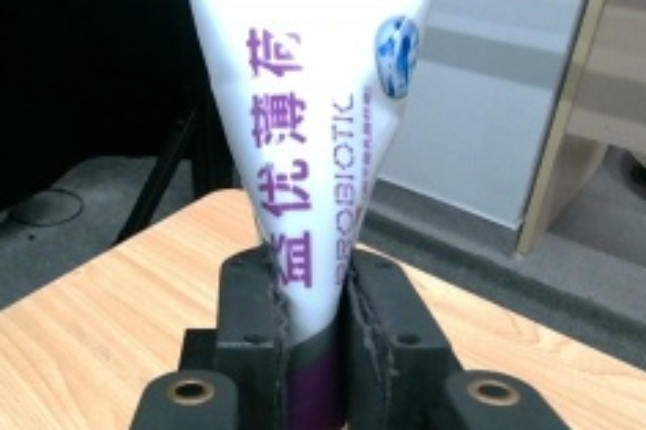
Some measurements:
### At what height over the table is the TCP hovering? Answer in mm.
208

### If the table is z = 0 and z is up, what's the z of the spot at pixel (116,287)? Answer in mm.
0

